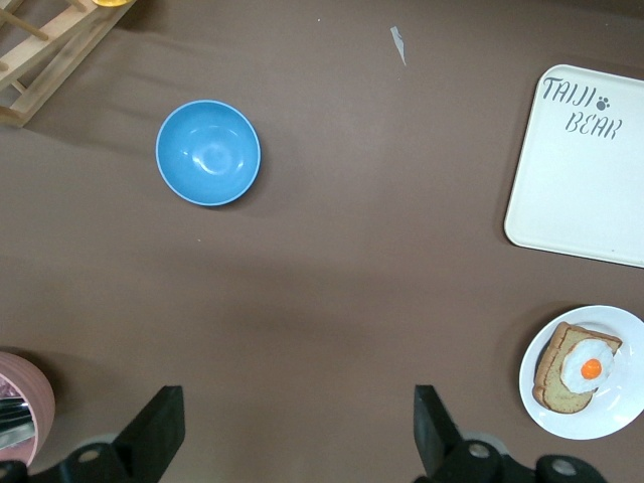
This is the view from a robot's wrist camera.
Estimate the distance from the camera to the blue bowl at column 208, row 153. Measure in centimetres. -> around 53.7 cm
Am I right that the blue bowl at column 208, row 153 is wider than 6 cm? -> yep
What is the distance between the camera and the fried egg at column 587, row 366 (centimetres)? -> around 58.1 cm
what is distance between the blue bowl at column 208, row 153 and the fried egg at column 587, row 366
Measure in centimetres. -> around 63.7 cm
